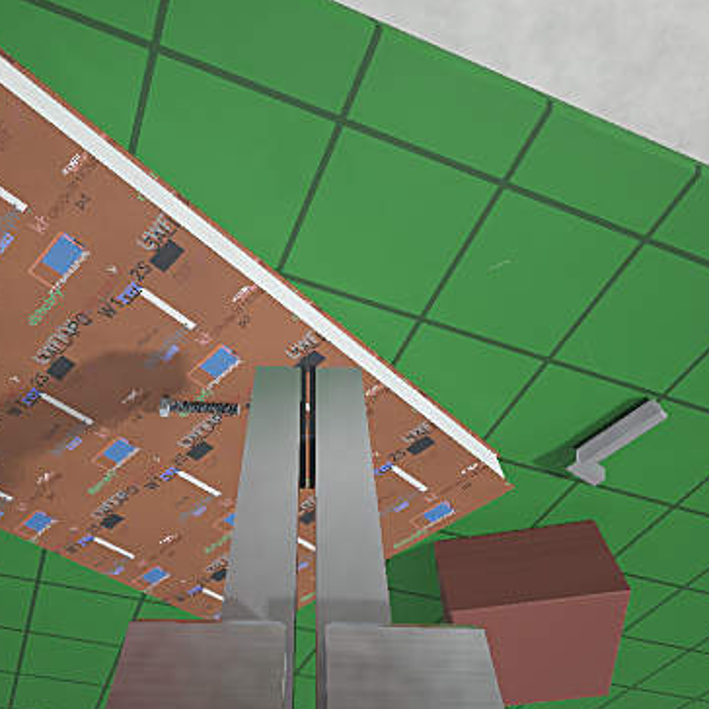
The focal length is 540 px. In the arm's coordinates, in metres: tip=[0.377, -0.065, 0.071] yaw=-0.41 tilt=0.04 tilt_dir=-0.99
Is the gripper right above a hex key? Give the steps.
Hex key: pixel (610, 439)
Going straight down, the gripper lands at: (303, 269)
Offset right in the image ≈ 0.118 m
Offset up in the image ≈ -0.071 m
Image right, in the arm's axes = (cos(yaw), sin(yaw)) = (cos(-0.41), sin(-0.41)) = (0.917, -0.399)
Image up, in the arm's axes = (-sin(yaw), cos(yaw)) = (0.399, 0.917)
Move = offset right · image right + offset up · image up = 0.118 · (0.917, -0.399) + (-0.071) · (0.399, 0.917) = (0.080, -0.112) m
New position = tip + move = (0.377, -0.065) + (0.080, -0.112) = (0.457, -0.177) m
Length of the move = √(0.080² + (-0.112)²) = 0.138 m
Lined up (within 0.02 m)? 0.138 ≥ 0.02, so no
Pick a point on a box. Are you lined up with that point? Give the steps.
Box: pixel (538, 606)
Going straight down, the gripper lands at: (303, 269)
Offset right in the image ≈ 0.097 m
Offset up in the image ≈ -0.141 m
Image right, in the arm's axes = (cos(yaw), sin(yaw)) = (cos(-0.41), sin(-0.41)) = (0.917, -0.399)
Image up, in the arm's axes = (-sin(yaw), cos(yaw)) = (0.399, 0.917)
Move = offset right · image right + offset up · image up = 0.097 · (0.917, -0.399) + (-0.141) · (0.399, 0.917) = (0.033, -0.168) m
New position = tip + move = (0.377, -0.065) + (0.033, -0.168) = (0.410, -0.233) m
Length of the move = √(0.033² + (-0.168)²) = 0.171 m
Lined up (within 0.02 m)? 0.171 ≥ 0.02, so no
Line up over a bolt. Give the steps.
Bolt: pixel (195, 408)
Going straight down, the gripper lands at: (303, 269)
Offset right in the image ≈ -0.034 m
Offset up in the image ≈ -0.039 m
Image right, in the arm's axes = (cos(yaw), sin(yaw)) = (cos(-0.41), sin(-0.41)) = (0.917, -0.399)
Image up, in the arm's axes = (-sin(yaw), cos(yaw)) = (0.399, 0.917)
Move = offset right · image right + offset up · image up = -0.034 · (0.917, -0.399) + (-0.039) · (0.399, 0.917) = (-0.047, -0.022) m
New position = tip + move = (0.377, -0.065) + (-0.047, -0.022) = (0.330, -0.087) m
Length of the move = √((-0.047)² + (-0.022)²) = 0.052 m
Lined up to begin with (within 0.02 m)? 0.052 ≥ 0.02, so no
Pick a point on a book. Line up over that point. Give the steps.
Book: pixel (63, 337)
Going straight down, the gripper lands at: (303, 269)
Offset right in the image ≈ -0.072 m
Offset up in the image ≈ -0.014 m
Image right, in the arm's axes = (cos(yaw), sin(yaw)) = (cos(-0.41), sin(-0.41)) = (0.917, -0.399)
Image up, in the arm's axes = (-sin(yaw), cos(yaw)) = (0.399, 0.917)
Move = offset right · image right + offset up · image up = -0.072 · (0.917, -0.399) + (-0.014) · (0.399, 0.917) = (-0.072, 0.016) m
New position = tip + move = (0.377, -0.065) + (-0.072, 0.016) = (0.305, -0.049) m
Length of the move = √((-0.072)² + 0.016²) = 0.074 m
Lined up to begin with (within 0.02 m)? 0.074 ≥ 0.02, so no
